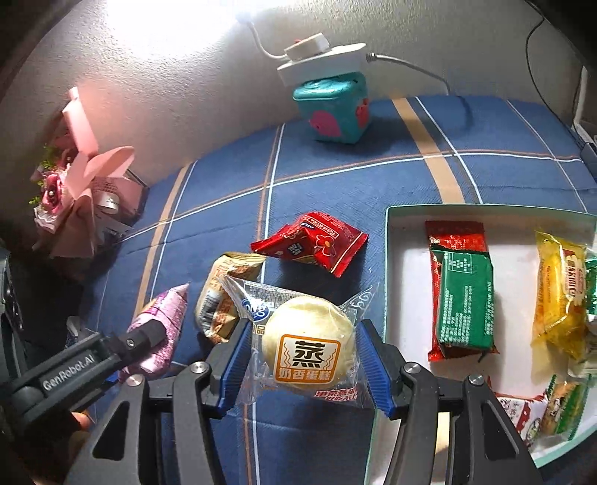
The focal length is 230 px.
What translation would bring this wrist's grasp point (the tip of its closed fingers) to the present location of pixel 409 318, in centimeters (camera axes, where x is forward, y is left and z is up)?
(3.8, -8.6, -0.9)

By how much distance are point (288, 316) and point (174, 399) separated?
0.071m

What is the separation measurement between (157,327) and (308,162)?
10.13 inches

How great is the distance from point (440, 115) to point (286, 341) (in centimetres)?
35.9

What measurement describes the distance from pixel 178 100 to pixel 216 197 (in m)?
0.211

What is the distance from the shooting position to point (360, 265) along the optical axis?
0.203 meters

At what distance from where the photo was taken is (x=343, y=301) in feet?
0.643

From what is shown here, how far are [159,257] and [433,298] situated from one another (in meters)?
0.378

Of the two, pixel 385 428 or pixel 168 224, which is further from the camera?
pixel 168 224

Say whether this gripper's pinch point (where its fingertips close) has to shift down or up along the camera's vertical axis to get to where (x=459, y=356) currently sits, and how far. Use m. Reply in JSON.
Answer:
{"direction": "down", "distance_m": 0.032}

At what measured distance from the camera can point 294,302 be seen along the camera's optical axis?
4.82 inches

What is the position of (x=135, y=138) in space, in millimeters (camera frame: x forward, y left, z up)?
(337, 356, 264)

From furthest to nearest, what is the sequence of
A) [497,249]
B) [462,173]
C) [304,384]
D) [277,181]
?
[277,181] > [462,173] > [497,249] > [304,384]

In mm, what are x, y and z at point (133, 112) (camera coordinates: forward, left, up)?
(280, 330, 293)

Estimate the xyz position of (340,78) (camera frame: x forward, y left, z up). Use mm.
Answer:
(209, -46, 222)

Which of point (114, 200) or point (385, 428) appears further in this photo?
point (114, 200)

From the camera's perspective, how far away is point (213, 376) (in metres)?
0.072

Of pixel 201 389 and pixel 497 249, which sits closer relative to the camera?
pixel 201 389

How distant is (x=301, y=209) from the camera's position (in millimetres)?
251

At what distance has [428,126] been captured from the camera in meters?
0.241

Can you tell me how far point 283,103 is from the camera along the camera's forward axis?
1.044ft

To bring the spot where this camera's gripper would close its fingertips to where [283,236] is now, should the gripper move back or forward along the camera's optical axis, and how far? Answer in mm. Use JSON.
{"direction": "forward", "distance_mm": 54}

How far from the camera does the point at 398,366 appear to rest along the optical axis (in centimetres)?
7.8

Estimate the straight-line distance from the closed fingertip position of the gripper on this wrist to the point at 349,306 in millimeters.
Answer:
29

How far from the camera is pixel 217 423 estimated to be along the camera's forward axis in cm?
18.3

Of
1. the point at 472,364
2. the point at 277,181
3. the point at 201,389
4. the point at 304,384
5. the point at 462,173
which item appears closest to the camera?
the point at 201,389

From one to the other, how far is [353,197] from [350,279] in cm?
9.1
